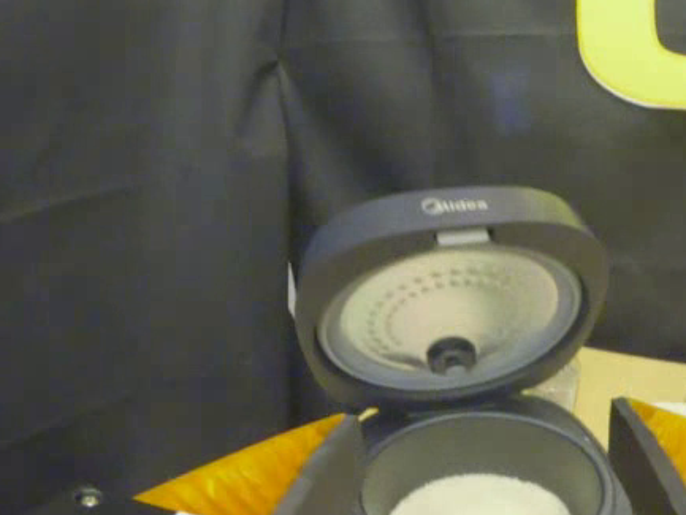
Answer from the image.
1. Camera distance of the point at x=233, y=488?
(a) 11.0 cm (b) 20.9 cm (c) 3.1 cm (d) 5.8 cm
a
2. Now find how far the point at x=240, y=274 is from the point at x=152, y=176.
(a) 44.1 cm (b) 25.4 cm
b
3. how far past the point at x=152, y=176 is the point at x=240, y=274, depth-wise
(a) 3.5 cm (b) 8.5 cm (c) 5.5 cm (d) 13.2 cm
d
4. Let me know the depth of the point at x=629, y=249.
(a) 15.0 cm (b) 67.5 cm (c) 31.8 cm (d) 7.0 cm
b
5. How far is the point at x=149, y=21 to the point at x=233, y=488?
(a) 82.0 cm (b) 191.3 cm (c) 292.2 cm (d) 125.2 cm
a
